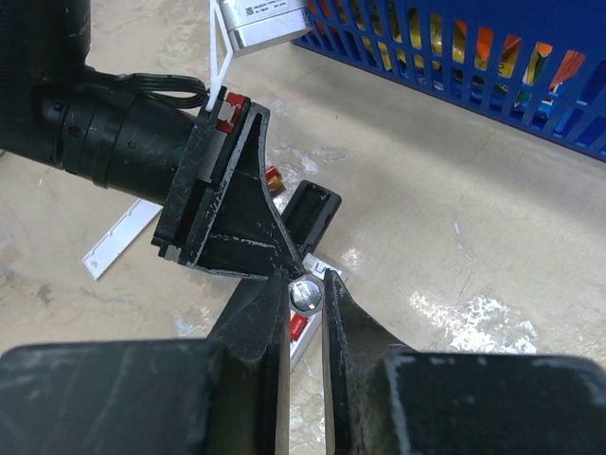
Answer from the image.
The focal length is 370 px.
depth of the spot at pixel column 486, row 318	9.5 inches
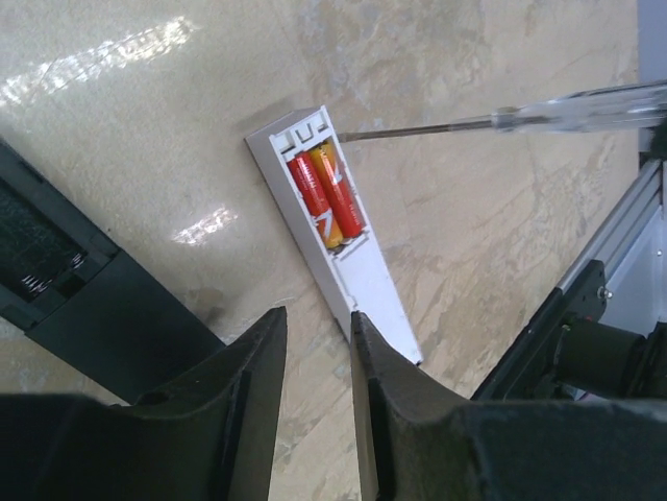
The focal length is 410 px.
depth of the spot at pixel column 378, row 136	8.4 inches
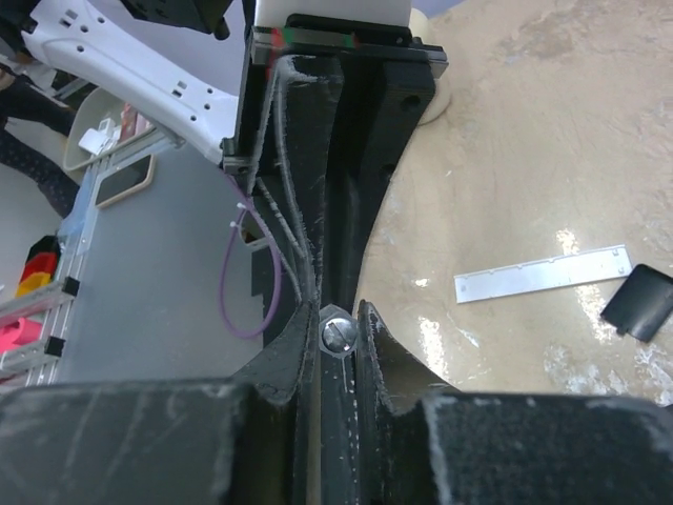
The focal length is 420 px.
depth of the spot at pixel column 625, row 317	13.1 inches
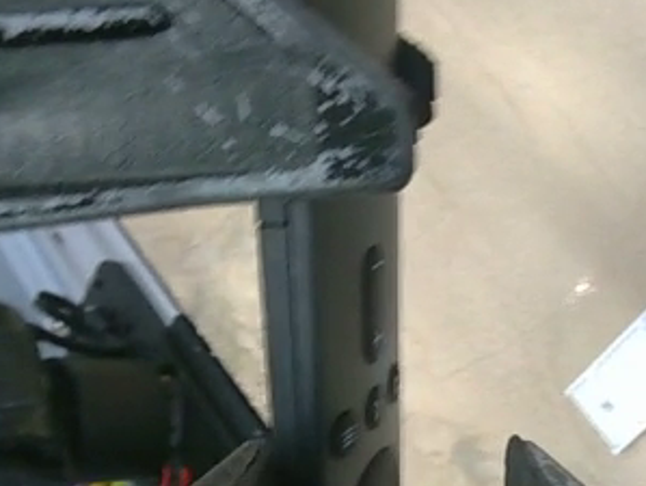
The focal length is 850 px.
depth of the spot at pixel column 176, row 346	17.6 inches
